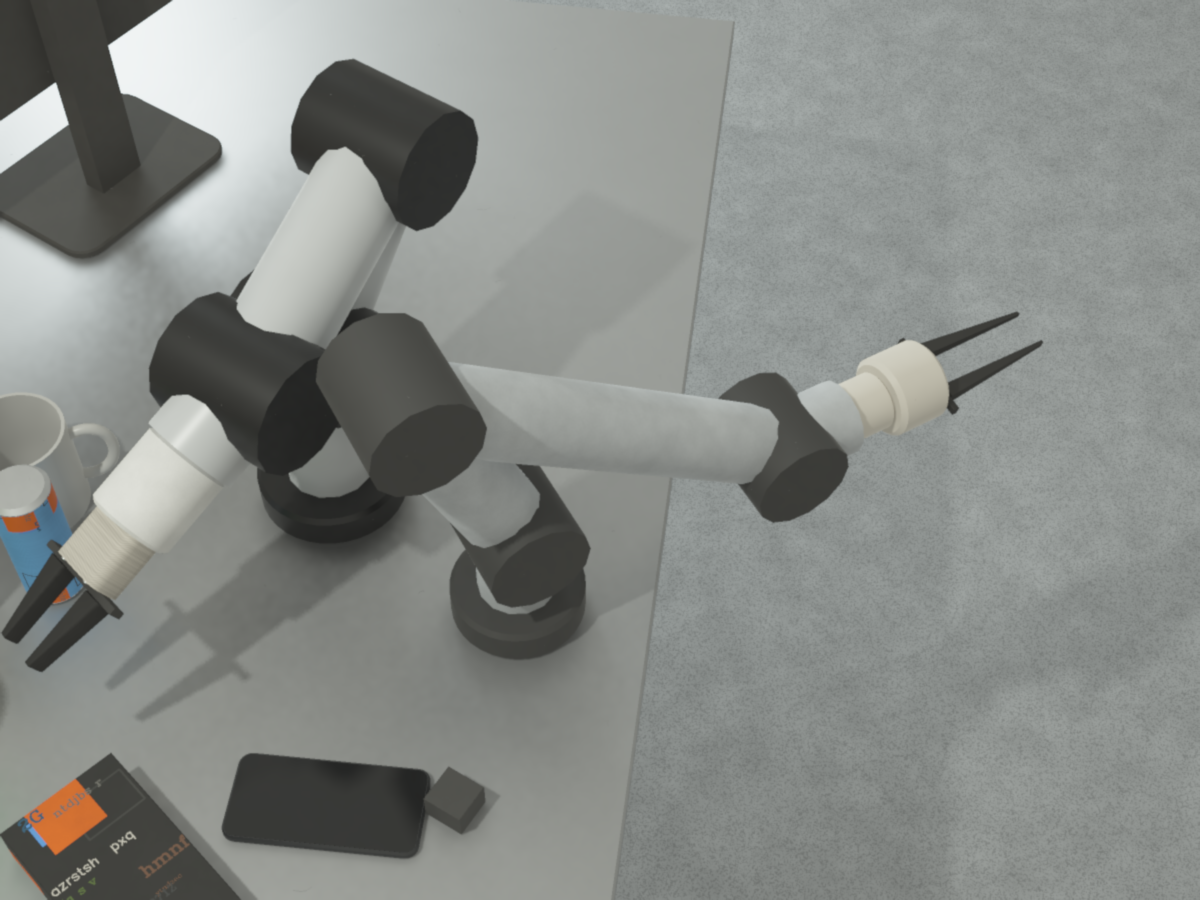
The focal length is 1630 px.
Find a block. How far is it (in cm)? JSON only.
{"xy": [454, 800], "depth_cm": 126.4}
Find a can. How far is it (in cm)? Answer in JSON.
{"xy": [32, 523], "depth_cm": 131.6}
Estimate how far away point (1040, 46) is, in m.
3.21
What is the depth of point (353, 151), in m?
1.25
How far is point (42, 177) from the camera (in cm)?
173.4
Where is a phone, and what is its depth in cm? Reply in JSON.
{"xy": [327, 805], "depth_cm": 127.9}
